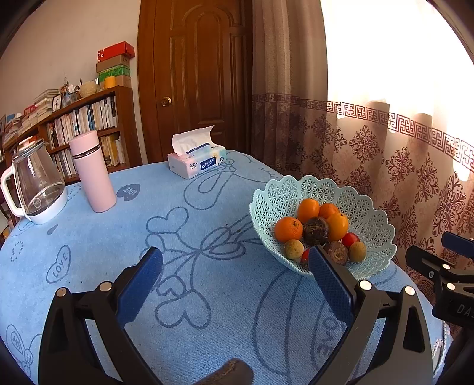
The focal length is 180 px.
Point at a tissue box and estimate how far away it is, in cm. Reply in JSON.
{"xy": [206, 157], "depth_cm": 42.4}
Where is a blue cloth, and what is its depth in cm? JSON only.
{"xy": [222, 300], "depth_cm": 17.2}
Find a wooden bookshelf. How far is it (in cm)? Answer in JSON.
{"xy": [124, 94], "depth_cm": 85.6}
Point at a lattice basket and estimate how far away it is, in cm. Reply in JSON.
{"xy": [282, 195], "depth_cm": 29.2}
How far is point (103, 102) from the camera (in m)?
0.824
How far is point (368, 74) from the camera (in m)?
0.403
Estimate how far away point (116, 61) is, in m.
0.721
